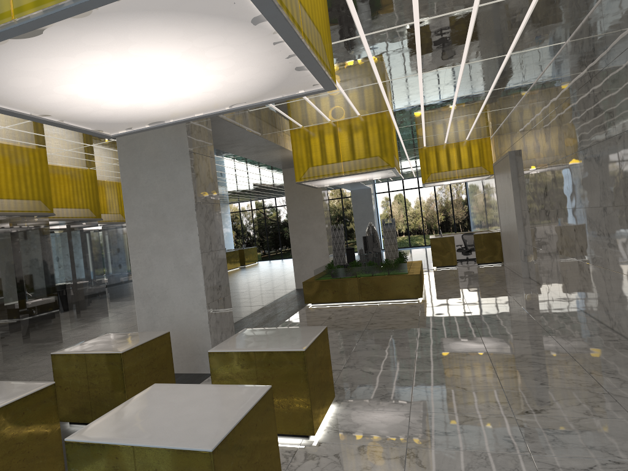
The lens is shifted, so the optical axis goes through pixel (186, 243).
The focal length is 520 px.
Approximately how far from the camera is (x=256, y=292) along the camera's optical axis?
23816 mm

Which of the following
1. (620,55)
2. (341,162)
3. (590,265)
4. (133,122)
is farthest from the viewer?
(341,162)

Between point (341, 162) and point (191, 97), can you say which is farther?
point (341, 162)

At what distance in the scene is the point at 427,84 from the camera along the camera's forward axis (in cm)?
1322

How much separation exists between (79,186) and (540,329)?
1507 cm

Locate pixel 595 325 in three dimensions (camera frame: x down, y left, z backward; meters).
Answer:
(1.67, -8.28, -10.62)

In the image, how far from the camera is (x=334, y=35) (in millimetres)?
9128

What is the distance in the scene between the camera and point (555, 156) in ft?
42.7

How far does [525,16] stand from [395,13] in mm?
2882

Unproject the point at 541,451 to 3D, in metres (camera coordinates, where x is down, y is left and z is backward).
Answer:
(2.19, -3.73, -5.53)

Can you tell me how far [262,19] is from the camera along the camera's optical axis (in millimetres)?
3802

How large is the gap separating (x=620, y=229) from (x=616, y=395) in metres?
3.81

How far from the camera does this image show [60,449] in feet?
20.0

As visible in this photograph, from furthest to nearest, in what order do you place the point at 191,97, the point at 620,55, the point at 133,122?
1. the point at 620,55
2. the point at 133,122
3. the point at 191,97

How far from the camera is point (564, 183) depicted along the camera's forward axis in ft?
41.0

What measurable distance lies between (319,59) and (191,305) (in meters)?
6.27

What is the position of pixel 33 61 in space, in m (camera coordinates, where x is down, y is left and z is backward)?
(-1.43, 1.20, -4.11)

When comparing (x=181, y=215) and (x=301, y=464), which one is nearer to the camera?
(x=301, y=464)

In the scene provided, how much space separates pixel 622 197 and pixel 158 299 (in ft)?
27.5

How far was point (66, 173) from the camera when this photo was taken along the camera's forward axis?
1923cm

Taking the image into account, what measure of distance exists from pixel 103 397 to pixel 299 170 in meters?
11.7

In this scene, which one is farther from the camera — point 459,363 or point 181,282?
point 181,282

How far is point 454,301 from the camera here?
607 inches
